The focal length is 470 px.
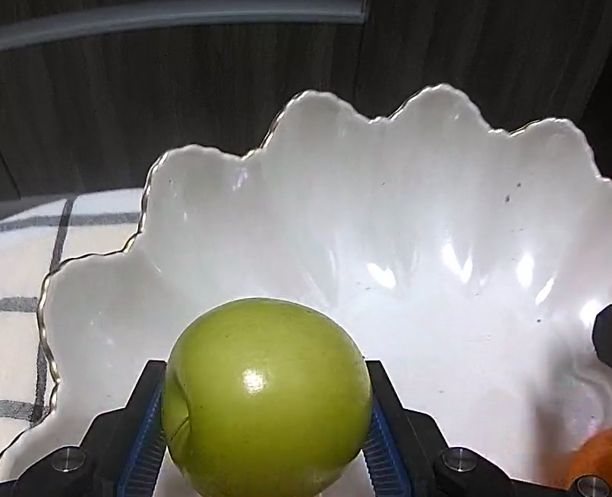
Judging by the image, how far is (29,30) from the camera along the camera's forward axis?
511 millimetres

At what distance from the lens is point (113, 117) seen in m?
0.646

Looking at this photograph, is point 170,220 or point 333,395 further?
point 170,220

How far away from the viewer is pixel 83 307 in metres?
0.131

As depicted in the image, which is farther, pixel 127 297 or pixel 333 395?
pixel 127 297

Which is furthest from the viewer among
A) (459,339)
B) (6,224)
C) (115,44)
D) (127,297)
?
(115,44)

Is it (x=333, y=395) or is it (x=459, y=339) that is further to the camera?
(x=459, y=339)

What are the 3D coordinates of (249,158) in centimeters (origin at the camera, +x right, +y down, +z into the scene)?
(-2.2, -3.5, 17.8)

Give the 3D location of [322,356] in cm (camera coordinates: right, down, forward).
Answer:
(0.3, 2.1, 8.8)

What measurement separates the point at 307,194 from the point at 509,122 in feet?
2.236

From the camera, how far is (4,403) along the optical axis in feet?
0.537

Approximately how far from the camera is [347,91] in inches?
26.21

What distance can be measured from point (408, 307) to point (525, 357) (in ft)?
0.197

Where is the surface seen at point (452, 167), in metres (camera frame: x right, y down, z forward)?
(0.069, -0.037, 0.208)

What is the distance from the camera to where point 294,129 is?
0.605ft

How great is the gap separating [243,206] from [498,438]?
0.460ft

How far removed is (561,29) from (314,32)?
1.283ft

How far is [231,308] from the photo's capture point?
3.81 inches

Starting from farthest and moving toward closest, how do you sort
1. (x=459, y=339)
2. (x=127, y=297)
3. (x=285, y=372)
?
(x=459, y=339) > (x=127, y=297) > (x=285, y=372)

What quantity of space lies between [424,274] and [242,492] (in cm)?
15.2

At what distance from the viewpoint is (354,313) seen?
20.0 cm

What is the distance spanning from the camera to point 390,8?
1.853ft

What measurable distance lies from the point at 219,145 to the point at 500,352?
61.0cm
